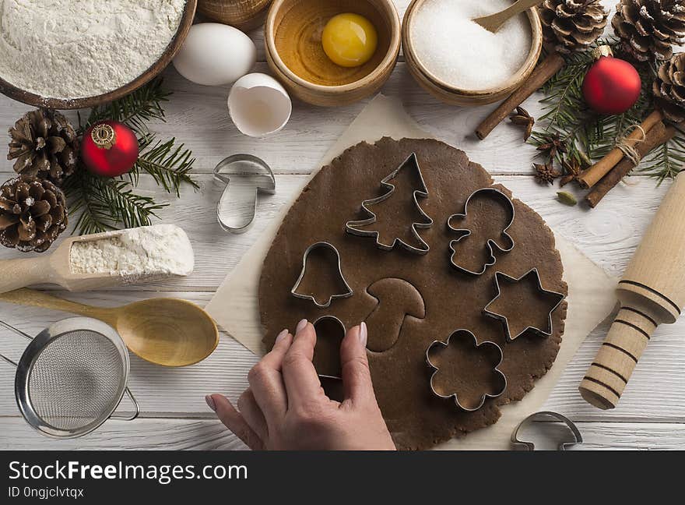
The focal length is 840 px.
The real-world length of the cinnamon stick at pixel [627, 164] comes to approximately 3.2 in.
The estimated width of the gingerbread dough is 8.3 in.
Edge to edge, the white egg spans 1.7 in.
